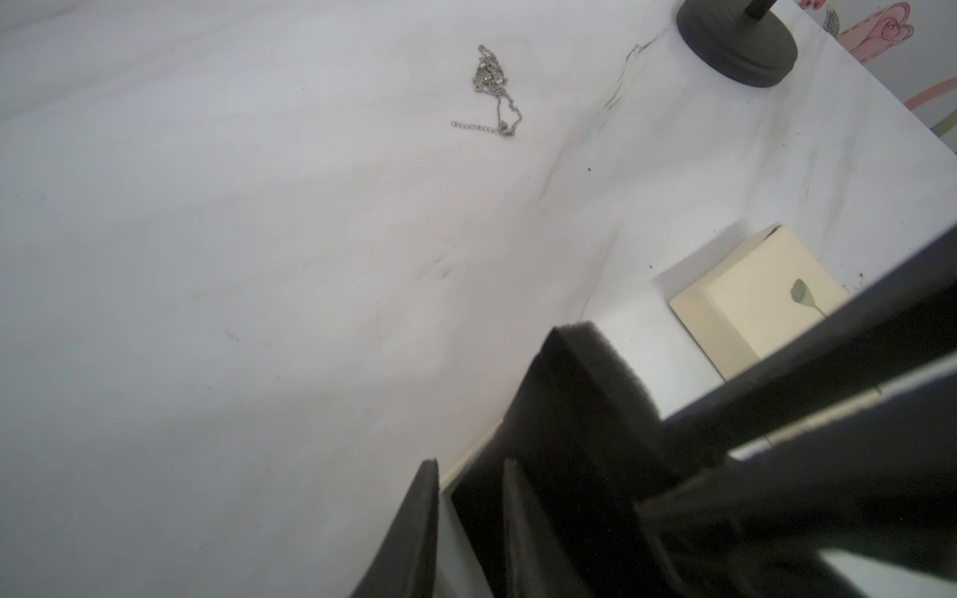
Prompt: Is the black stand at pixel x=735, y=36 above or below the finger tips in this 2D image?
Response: Above.

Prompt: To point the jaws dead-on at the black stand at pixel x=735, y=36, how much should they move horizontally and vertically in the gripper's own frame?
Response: Right: 22.9 cm, up: 14.2 cm.

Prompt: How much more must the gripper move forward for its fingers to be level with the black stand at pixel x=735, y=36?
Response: About 29.2 cm.

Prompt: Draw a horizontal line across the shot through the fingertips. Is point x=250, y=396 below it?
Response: No.

